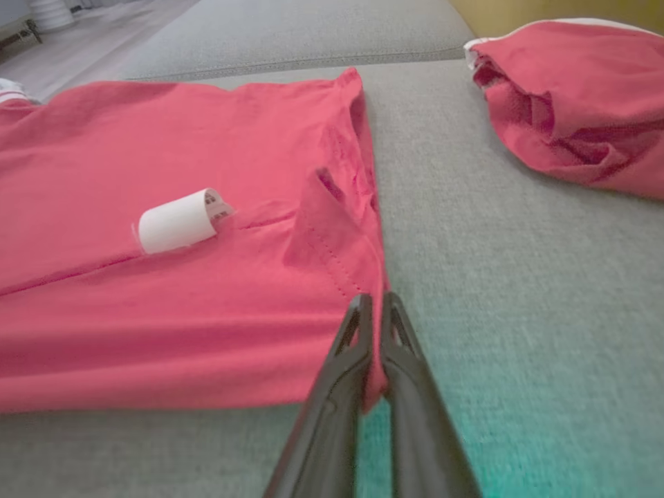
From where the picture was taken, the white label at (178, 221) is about 0.14 m away.
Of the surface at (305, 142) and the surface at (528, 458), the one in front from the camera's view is the surface at (528, 458).
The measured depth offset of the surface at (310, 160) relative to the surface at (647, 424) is 0.09 m.
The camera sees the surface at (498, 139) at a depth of 0.19 m.
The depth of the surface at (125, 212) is 0.17 m.
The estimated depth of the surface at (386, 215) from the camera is 0.15 m.
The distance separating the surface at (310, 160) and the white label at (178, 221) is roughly 0.07 m.
